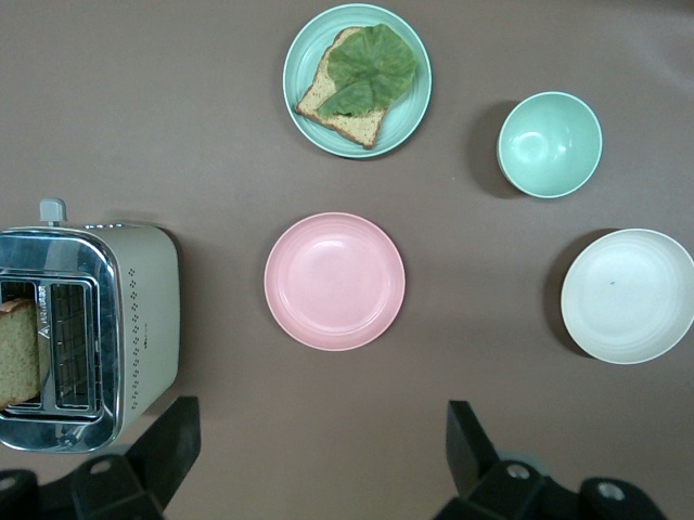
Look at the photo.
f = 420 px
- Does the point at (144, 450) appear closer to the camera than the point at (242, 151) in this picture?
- Yes
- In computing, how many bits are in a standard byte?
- Eight bits
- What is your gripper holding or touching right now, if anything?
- Nothing
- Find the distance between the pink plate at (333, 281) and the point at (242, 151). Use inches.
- Approx. 8.9 in
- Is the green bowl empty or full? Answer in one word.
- Empty
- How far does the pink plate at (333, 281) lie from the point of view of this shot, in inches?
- Approx. 24.2 in
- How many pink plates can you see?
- There is one pink plate.
